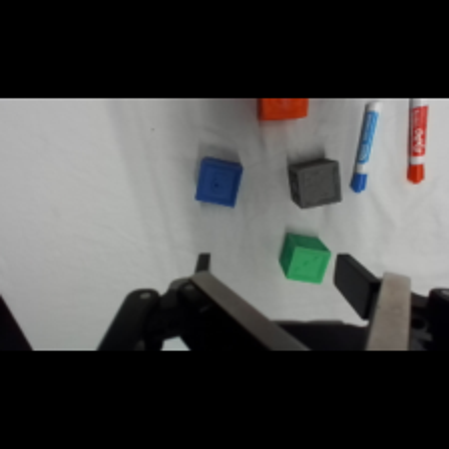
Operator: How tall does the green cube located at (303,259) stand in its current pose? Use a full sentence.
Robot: As it sits, the green cube located at (303,259) is 4.9 cm tall.
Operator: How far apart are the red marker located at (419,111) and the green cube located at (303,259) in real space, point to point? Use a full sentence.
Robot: From the red marker located at (419,111) to the green cube located at (303,259) it is 25.6 cm.
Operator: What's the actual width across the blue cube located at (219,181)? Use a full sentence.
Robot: To fit around the blue cube located at (219,181), the fingers should spread 4.8 cm.
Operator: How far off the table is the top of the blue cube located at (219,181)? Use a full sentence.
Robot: The top of the blue cube located at (219,181) is 5.0 cm above the table.
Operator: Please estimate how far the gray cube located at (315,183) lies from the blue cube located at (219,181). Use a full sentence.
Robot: As the crow flies, the gray cube located at (315,183) to the blue cube located at (219,181) is 12.8 cm.
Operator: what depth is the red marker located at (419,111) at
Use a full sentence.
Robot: The camera sees the red marker located at (419,111) at a depth of 33.0 cm.
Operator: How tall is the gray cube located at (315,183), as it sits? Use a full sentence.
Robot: The gray cube located at (315,183) rises 4.9 cm from the table.
